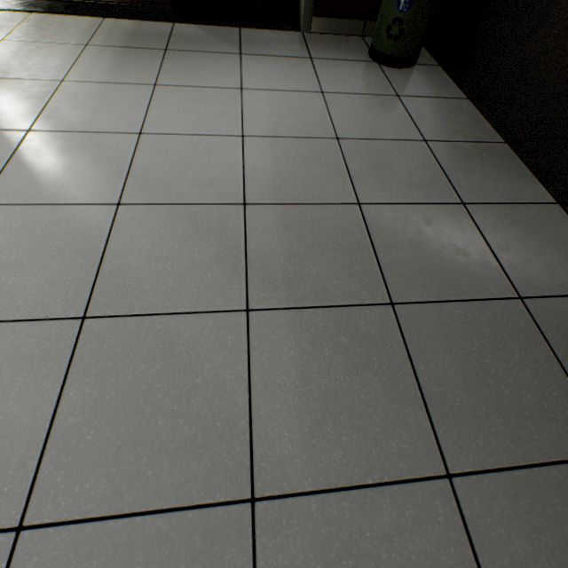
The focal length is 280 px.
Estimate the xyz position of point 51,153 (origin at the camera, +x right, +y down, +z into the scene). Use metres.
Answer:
(-1.04, -0.59, 1.27)

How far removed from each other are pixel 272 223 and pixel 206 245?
0.92 feet

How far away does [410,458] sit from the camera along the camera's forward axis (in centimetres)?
74

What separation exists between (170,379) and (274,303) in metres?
0.39

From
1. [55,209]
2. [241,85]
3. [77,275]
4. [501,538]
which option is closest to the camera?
[501,538]

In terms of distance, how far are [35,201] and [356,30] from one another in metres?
2.63

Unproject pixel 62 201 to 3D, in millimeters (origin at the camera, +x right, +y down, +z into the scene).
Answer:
(-877, -329, 1125)

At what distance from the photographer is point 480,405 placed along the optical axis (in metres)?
0.83

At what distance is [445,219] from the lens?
125cm

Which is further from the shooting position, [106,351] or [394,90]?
[394,90]

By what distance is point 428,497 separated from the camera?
70cm

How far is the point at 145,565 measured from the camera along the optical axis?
0.60 metres

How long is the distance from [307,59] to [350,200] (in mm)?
1462

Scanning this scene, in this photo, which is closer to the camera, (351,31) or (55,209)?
(55,209)

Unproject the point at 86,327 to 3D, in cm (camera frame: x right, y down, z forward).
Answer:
(-60, 13, 86)

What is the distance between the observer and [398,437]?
2.52 ft

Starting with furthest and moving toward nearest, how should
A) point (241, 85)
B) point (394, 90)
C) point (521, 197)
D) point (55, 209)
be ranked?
point (394, 90) → point (241, 85) → point (521, 197) → point (55, 209)

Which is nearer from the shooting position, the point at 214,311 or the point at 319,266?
the point at 214,311

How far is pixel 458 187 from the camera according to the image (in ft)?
4.51

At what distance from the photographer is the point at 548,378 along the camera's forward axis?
0.89 meters

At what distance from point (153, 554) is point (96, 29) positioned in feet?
9.70

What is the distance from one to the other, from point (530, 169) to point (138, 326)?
201 centimetres

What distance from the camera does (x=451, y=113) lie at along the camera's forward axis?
1773 millimetres
